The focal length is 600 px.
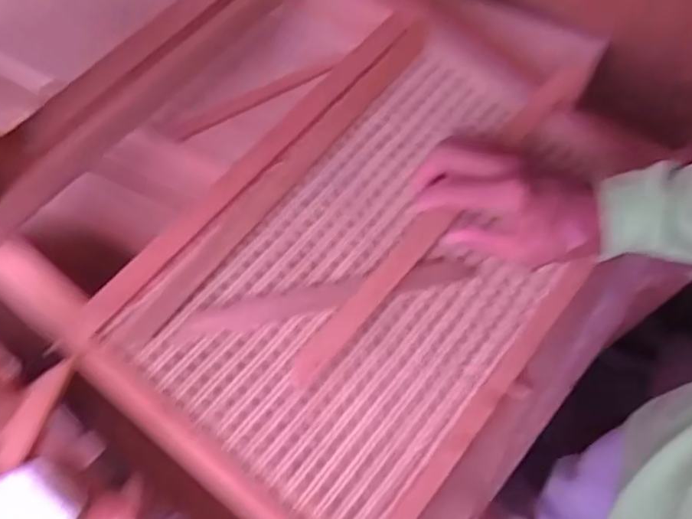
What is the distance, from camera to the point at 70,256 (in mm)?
602

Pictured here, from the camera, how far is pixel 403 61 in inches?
23.90

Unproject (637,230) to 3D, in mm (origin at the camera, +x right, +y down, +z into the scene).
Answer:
(216, -22, 456)

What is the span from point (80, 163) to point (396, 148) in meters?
0.299

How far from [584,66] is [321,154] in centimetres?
36.7

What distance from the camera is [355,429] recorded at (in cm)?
48.1

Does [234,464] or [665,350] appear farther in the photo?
[665,350]

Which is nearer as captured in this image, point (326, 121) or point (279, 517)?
point (279, 517)

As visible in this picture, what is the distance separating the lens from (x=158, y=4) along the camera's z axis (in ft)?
2.368

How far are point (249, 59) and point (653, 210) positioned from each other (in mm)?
480

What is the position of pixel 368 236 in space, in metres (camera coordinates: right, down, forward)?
(0.020, -0.020, 0.538)

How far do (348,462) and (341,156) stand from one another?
0.894 ft

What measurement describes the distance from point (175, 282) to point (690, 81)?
2.184 ft

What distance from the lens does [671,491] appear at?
1.631 ft

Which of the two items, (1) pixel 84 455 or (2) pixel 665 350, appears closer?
(1) pixel 84 455

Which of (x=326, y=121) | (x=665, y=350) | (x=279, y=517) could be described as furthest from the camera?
(x=665, y=350)

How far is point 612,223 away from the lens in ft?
1.493

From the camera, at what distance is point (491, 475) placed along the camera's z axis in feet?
1.715

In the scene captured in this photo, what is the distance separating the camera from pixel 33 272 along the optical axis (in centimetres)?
48.0

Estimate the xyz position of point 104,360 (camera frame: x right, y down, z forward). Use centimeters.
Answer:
(-18.9, 7.9, 45.9)

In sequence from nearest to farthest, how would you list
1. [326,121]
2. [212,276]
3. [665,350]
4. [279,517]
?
1. [279,517]
2. [212,276]
3. [326,121]
4. [665,350]

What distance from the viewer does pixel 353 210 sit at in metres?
0.547

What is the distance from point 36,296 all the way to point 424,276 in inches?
12.82
